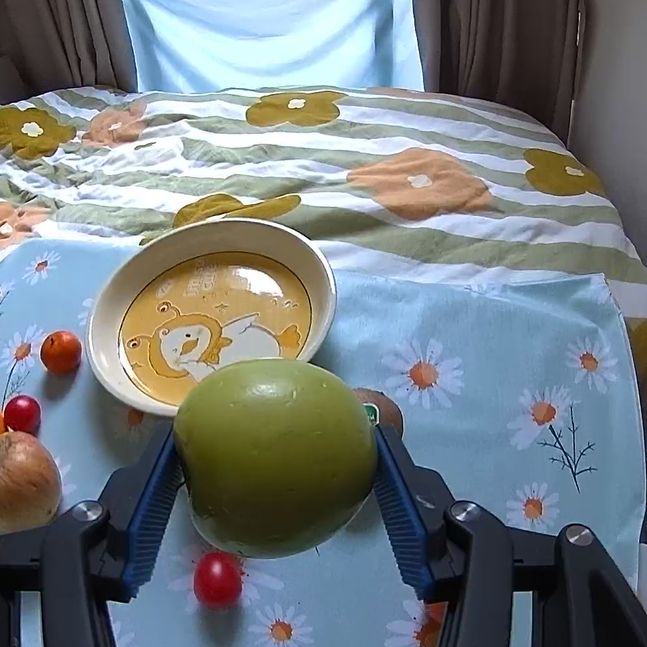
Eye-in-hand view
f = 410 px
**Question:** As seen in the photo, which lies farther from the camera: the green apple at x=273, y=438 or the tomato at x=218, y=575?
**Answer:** The tomato.

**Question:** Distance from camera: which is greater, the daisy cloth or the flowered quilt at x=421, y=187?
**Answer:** The flowered quilt.

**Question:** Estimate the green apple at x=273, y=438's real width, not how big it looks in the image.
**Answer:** 4.9cm.

